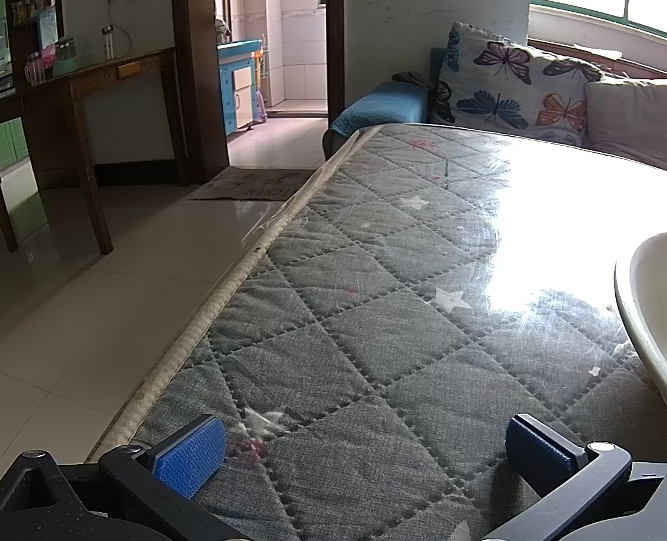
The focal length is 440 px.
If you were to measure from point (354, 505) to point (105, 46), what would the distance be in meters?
2.373

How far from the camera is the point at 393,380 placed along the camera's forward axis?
0.173 m

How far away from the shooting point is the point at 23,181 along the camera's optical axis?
9.087ft

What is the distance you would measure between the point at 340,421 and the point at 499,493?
0.064 m

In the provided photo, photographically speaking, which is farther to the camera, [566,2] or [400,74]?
[566,2]

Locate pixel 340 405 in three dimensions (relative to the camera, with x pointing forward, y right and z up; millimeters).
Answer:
(164, 3, -52)

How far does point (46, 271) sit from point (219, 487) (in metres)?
1.917

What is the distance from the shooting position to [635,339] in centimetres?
12.7

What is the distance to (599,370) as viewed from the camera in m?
0.169

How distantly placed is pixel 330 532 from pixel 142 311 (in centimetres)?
137.6

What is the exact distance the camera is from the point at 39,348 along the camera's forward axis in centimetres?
121.8

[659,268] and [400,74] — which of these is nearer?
[659,268]

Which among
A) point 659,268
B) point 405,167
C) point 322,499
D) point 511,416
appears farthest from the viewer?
point 405,167

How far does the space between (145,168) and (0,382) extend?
1.507 metres

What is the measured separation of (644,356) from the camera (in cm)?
12.0

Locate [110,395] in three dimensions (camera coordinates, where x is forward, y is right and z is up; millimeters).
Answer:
(1045, -610, -320)

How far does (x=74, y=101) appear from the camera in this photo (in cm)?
136.9

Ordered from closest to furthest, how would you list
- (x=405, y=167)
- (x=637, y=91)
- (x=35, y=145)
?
(x=405, y=167) → (x=637, y=91) → (x=35, y=145)

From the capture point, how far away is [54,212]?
7.191ft

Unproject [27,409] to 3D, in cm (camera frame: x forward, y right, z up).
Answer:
(99.9, -89.7, -36.9)

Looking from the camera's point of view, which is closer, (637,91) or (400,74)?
(637,91)

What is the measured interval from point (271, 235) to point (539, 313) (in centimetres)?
17.1

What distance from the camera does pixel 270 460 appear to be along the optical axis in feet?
0.467
